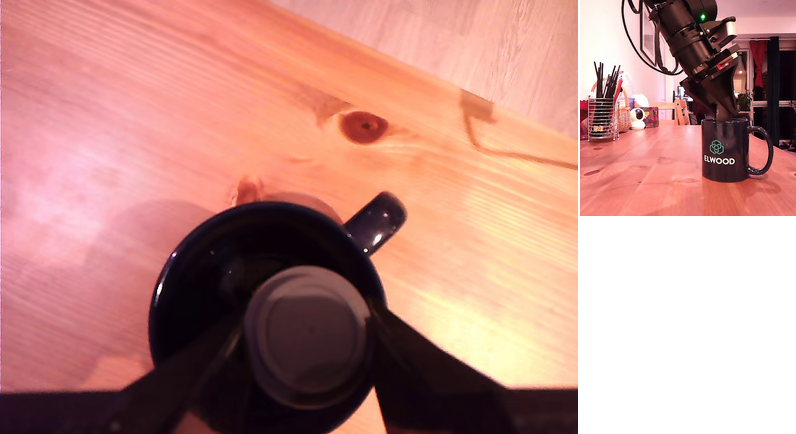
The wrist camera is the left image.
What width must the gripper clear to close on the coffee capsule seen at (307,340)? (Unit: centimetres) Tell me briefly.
About 3.2 cm, judging by the image.
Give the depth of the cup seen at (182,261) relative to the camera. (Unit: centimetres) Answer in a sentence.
I'd say 14.2 cm.
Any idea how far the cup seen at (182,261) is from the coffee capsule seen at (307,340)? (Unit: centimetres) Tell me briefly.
6.0 cm
